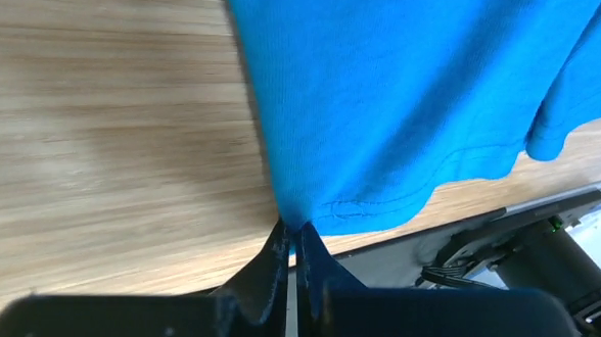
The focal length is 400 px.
> I need the distance from the fingertips to the blue cloth seen at (x=415, y=60). Measure in cm.
7.4 centimeters
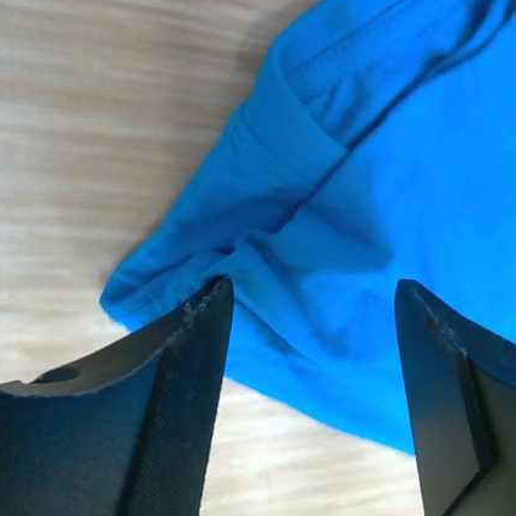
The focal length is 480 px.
> I need the distance from the fingertips to the blue cloth seen at (x=475, y=132). Measure in cm.
6.8 centimeters
